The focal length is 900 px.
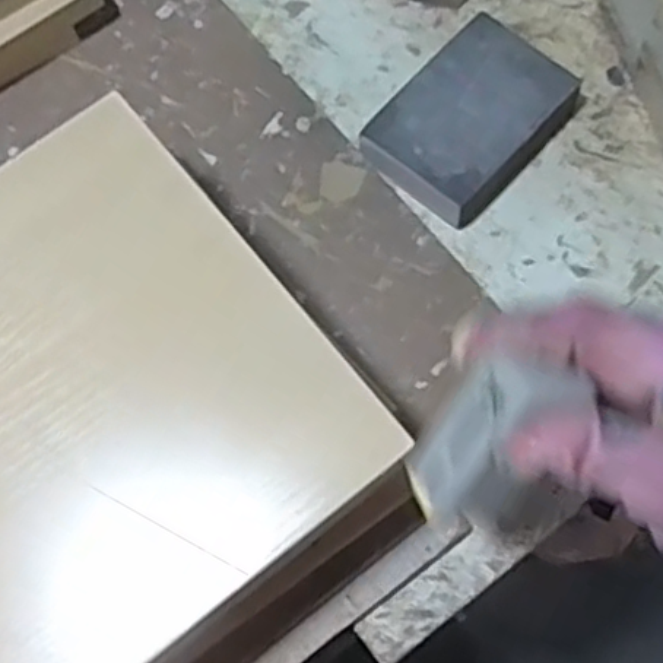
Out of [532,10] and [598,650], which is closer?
[532,10]

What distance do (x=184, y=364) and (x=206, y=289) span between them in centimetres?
3.0

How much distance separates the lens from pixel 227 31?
506mm

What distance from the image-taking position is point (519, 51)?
474mm

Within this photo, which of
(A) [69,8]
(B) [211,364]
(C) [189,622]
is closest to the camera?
(C) [189,622]

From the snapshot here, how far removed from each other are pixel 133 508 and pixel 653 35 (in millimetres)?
336

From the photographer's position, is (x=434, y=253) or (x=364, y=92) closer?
(x=434, y=253)

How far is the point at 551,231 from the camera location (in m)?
0.466

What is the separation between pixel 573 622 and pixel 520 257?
0.892 m

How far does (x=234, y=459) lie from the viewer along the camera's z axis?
0.332 metres

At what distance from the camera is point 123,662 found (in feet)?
1.007

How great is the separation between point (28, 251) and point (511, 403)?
201 millimetres

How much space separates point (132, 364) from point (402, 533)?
0.144 meters

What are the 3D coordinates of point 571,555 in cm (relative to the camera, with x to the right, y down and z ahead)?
(33.3, 31.1, 121.6)

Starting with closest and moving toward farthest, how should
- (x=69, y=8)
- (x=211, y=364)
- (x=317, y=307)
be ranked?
(x=211, y=364) → (x=317, y=307) → (x=69, y=8)

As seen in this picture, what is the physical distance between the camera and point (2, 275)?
0.360 metres

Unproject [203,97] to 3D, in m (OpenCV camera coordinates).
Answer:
(-0.068, -0.125, 0.493)

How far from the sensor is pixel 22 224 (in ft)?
1.197

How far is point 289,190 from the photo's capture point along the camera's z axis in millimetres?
469

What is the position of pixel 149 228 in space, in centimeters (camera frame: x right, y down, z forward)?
(-7.1, -4.0, 35.8)

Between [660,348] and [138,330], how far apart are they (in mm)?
192

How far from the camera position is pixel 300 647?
39.3cm

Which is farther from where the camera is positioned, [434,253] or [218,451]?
[434,253]
